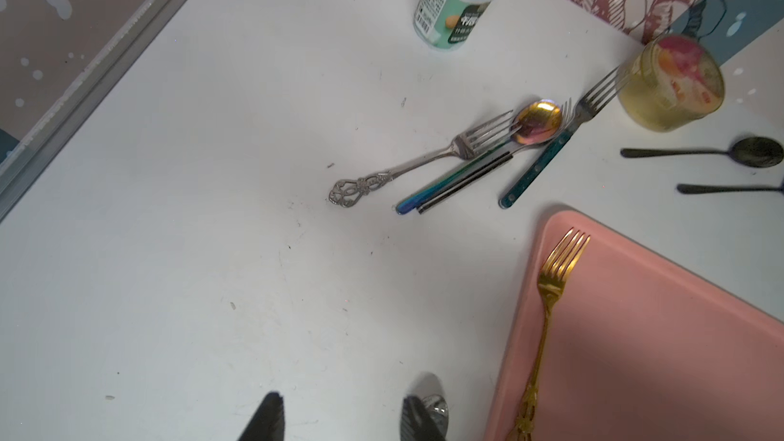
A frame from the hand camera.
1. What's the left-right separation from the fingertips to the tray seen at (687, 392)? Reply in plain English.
Roughly 327 mm to the right for the tray seen at (687, 392).
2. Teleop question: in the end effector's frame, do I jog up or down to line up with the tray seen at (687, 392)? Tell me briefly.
The gripper should go down.
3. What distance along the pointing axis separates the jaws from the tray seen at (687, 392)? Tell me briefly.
144 mm along the approach axis.
